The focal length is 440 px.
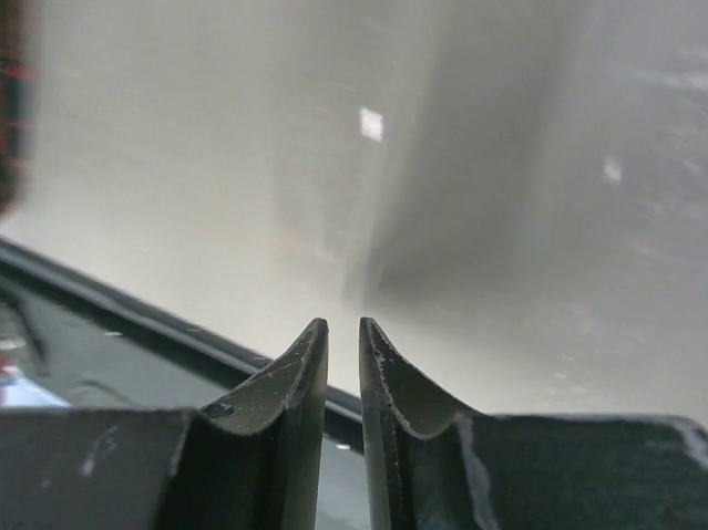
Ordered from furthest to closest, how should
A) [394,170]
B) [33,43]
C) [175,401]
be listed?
1. [175,401]
2. [33,43]
3. [394,170]

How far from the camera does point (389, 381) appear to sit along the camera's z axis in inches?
3.57

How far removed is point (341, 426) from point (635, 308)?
0.462ft

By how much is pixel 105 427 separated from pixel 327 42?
109 mm

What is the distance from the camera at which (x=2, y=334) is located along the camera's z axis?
297mm

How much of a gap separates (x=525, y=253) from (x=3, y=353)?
0.37m

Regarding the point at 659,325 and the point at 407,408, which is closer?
the point at 407,408

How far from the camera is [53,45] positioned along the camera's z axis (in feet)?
0.50

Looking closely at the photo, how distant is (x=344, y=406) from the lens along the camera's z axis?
0.20m

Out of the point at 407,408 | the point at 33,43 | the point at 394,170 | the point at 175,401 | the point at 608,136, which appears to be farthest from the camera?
the point at 175,401

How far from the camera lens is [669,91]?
90mm

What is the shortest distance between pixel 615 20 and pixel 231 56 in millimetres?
99

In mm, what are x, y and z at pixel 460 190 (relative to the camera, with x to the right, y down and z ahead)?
(29, -21, 121)

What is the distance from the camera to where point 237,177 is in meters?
0.15

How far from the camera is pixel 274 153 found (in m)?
0.14

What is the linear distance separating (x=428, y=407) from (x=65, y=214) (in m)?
0.21

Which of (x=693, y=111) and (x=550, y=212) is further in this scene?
(x=550, y=212)

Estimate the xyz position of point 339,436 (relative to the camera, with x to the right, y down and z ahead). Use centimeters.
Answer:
(-0.7, 8.4, 21.2)

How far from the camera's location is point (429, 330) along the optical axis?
0.15 metres

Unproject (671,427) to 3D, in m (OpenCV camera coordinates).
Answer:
(0.025, 0.013, 0.034)

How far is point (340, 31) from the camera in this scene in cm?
11.1

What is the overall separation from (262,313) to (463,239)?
9.6cm
